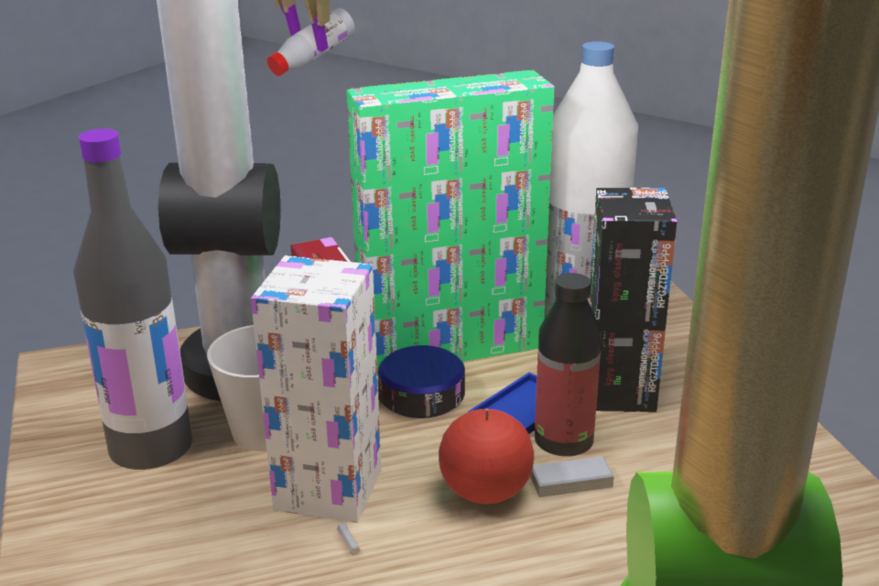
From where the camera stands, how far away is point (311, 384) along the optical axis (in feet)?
2.746

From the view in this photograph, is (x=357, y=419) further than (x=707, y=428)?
Yes

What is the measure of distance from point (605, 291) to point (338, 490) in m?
0.298

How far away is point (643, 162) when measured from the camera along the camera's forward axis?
142.98 inches

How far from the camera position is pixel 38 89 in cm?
422.5

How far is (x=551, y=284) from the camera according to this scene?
112.2 centimetres

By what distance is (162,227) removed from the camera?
3.206 ft

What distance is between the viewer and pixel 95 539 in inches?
34.64

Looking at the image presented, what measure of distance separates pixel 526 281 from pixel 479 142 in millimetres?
164

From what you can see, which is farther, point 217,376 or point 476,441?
point 217,376

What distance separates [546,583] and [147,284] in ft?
1.316

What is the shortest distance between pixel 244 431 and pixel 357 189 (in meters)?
0.249

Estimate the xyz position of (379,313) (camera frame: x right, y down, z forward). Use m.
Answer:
(-0.059, 0.020, 1.057)

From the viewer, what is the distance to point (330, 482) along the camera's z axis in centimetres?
88.0

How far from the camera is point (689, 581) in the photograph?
0.673m

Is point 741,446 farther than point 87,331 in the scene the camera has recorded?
No

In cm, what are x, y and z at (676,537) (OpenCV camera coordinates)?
(14.9, 15.4, 67.6)

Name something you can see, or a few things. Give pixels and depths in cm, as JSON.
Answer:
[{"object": "box", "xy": [631, 293], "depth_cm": 97.1}]
